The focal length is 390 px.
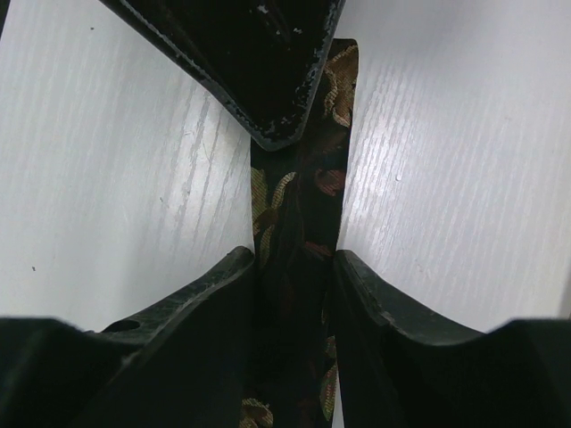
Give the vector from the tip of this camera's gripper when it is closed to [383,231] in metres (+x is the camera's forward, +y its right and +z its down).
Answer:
(0.000, 0.036, -0.011)

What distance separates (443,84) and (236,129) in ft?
0.274

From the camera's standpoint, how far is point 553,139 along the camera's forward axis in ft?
0.483

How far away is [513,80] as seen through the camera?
0.148 metres

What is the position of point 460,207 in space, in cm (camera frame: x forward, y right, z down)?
(14.9, 6.9, -0.3)

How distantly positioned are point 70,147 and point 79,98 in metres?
0.020

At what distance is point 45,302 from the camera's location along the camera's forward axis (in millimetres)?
154

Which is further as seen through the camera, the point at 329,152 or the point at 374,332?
the point at 329,152

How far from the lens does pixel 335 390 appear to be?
0.491ft

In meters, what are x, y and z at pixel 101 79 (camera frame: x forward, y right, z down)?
(0.154, -0.073, -0.053)

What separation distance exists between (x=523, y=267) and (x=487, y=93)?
70 mm

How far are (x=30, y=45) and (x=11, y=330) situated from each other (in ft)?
0.536

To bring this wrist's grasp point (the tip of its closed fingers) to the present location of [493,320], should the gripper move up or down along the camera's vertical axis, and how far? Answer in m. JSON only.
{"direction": "down", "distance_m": 0.024}

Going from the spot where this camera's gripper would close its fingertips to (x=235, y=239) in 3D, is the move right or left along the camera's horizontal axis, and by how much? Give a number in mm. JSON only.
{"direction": "left", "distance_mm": 22}

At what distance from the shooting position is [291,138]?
0.389 ft

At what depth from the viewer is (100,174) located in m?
0.154

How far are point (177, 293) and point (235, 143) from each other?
0.235ft

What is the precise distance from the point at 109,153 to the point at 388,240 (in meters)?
0.115

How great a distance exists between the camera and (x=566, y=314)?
0.147m

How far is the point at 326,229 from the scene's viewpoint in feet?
0.462

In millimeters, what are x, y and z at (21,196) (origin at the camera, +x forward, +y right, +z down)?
(155, -104, -7)

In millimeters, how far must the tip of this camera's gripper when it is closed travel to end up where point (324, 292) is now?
18

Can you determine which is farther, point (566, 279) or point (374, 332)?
point (566, 279)

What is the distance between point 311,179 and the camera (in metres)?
0.139

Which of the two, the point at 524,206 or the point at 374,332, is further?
the point at 524,206
